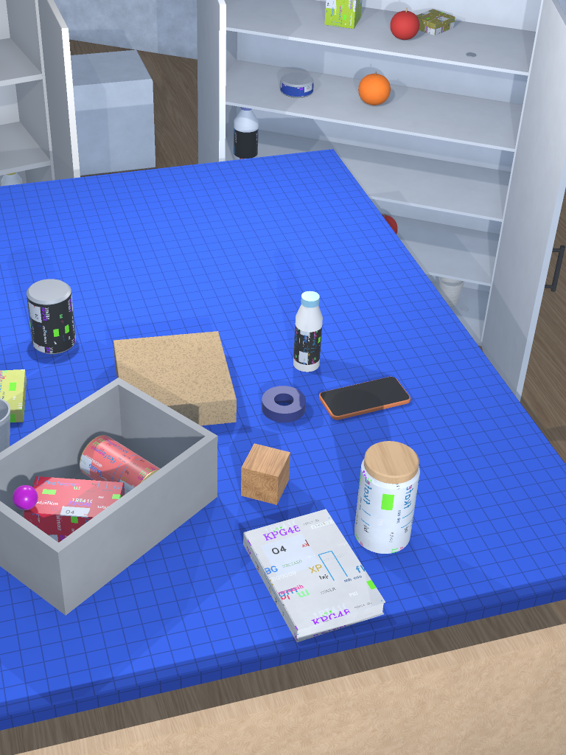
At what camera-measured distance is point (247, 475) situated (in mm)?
1679

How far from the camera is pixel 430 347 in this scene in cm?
202.0

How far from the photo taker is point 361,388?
1.909 m

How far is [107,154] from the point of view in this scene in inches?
147.54

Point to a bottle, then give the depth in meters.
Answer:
(308, 333), 1.902 meters

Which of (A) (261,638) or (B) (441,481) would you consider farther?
(B) (441,481)

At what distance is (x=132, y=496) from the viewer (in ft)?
5.014

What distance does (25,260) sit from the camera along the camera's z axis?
2.191 metres

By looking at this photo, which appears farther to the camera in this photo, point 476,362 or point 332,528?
point 476,362

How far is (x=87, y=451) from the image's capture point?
1681mm

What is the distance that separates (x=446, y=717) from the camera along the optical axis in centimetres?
141.8

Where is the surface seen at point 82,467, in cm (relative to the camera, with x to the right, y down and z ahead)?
(-29.5, 13.2, 168.9)

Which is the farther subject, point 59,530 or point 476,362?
point 476,362

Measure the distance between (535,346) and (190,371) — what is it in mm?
1507

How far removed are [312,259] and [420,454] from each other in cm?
58.2

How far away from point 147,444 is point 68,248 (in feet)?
2.101

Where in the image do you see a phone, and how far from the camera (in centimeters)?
[364,397], 188.9 centimeters

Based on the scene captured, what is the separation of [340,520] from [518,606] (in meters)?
0.279

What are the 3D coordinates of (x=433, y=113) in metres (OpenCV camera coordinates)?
(0.378, -0.662, 2.883)
